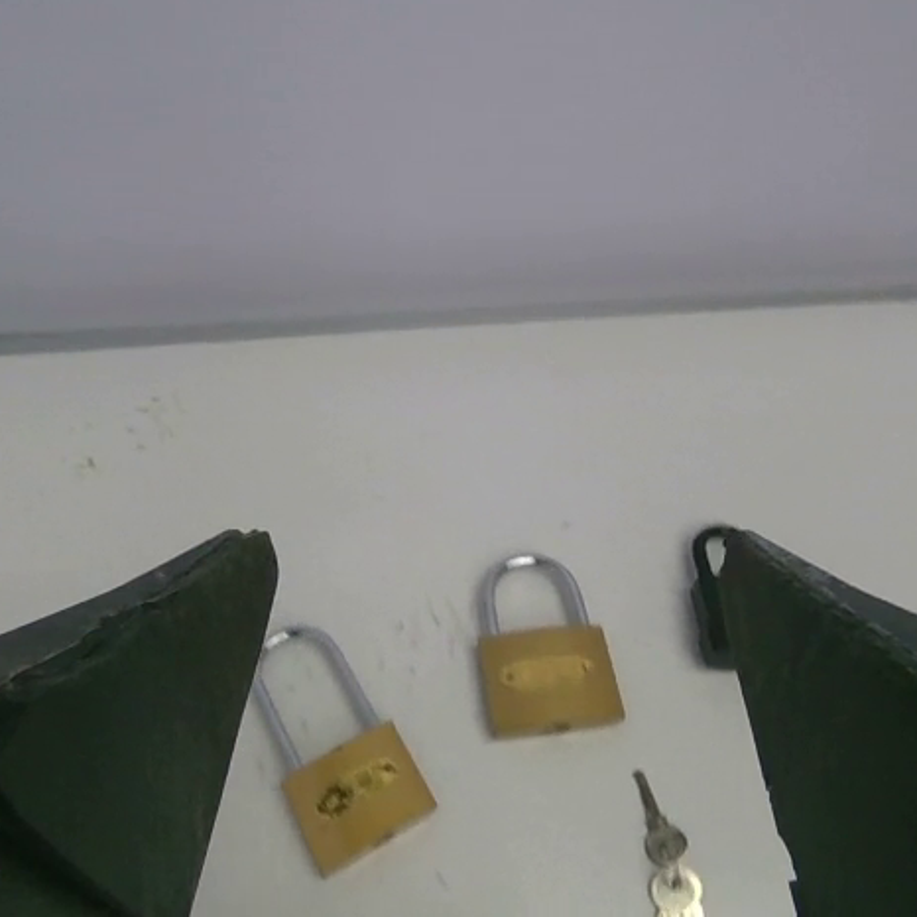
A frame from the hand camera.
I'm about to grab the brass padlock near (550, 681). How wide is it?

The brass padlock near (550, 681) is approximately 0.07 m in width.

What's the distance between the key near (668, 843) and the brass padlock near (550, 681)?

The key near (668, 843) and the brass padlock near (550, 681) are 0.09 m apart.

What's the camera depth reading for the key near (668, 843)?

The camera is separated from the key near (668, 843) by 0.36 m.

